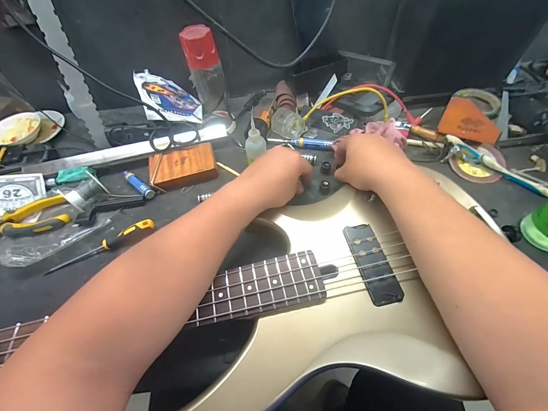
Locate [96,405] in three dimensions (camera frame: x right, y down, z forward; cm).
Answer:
(-14.0, 15.9, 20.0)

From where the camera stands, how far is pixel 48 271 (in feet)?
1.30

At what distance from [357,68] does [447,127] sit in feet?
0.79

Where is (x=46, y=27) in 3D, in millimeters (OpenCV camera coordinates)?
(-392, -306, 434)

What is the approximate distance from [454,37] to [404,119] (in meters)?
0.15

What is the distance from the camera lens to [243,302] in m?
0.30

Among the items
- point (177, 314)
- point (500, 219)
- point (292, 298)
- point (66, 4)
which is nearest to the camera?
point (177, 314)

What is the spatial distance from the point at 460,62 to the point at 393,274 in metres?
0.47

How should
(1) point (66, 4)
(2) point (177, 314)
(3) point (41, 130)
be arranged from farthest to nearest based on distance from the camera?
1. (3) point (41, 130)
2. (1) point (66, 4)
3. (2) point (177, 314)

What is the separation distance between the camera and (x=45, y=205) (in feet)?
1.54

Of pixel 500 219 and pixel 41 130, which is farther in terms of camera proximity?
pixel 41 130

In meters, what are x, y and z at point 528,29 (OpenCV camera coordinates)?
(0.470, -0.326, 0.467)

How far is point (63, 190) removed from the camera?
0.49 metres

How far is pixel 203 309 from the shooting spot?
30.3 centimetres

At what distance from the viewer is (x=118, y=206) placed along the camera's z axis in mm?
458

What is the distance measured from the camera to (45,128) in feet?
1.93

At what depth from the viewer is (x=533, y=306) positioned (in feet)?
0.70

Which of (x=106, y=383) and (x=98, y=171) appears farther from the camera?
(x=98, y=171)

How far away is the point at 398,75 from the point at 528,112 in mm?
255

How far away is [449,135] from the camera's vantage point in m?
0.47

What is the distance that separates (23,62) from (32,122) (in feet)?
0.41

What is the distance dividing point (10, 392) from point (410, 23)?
71.8cm

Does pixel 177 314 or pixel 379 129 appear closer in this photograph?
pixel 177 314
